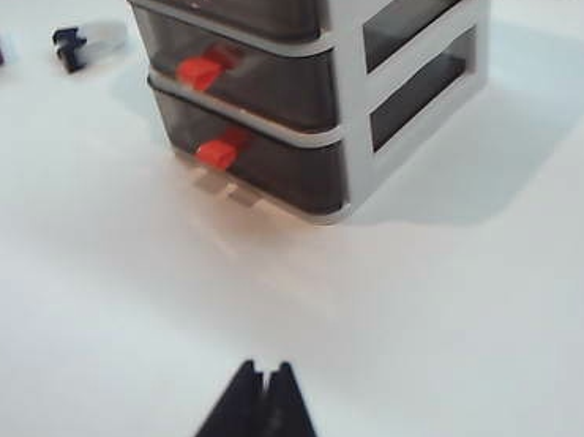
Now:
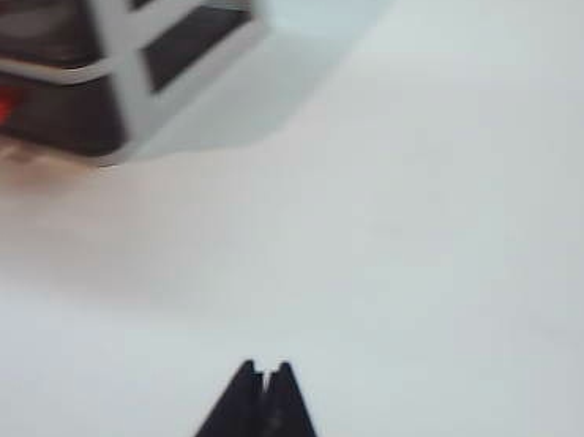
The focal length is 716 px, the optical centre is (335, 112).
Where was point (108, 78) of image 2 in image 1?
[339, 143]
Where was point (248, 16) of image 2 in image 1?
[468, 67]
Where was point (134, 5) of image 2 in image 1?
[369, 68]
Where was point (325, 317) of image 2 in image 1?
out of view
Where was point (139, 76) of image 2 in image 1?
[365, 139]
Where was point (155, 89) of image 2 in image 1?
[375, 149]
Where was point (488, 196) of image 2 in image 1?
out of view
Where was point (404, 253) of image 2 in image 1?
out of view
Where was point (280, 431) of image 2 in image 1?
on the gripper
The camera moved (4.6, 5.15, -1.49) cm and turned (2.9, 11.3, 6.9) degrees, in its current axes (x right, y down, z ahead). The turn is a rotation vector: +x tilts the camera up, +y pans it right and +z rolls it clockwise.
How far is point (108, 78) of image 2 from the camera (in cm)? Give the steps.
Same point in image 1: (339, 143)
Lens distortion: small
Without the rotation = (339, 143) rotated by (-2.9, -11.3, -6.9) degrees = (202, 188)
Shift in y = 188 - 78 = 110 px
Pixels from centre = 188 - 112 = 76 px
Depth = (focal length · move down - pixels from centre · move ahead) / shift = (716 · 5.15 - 76 · (-1.49)) / 110 = (3687.4 - (-113.24)) / 110 = 3800.64 / 110 = 34.6 cm
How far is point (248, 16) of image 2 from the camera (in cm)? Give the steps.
Same point in image 1: (468, 67)
Lens distortion: small
Without the rotation = (468, 67) rotated by (-2.9, -11.3, -6.9) degrees = (321, 97)
Shift in y = 97 - 16 = 81 px
Pixels from centre = 97 - 112 = -15 px
Depth = (focal length · move down - pixels from centre · move ahead) / shift = (716 · 5.15 - (-15) · (-1.49)) / 81 = (3687.4 - 22.35) / 81 = 3665.05 / 81 = 45.2 cm
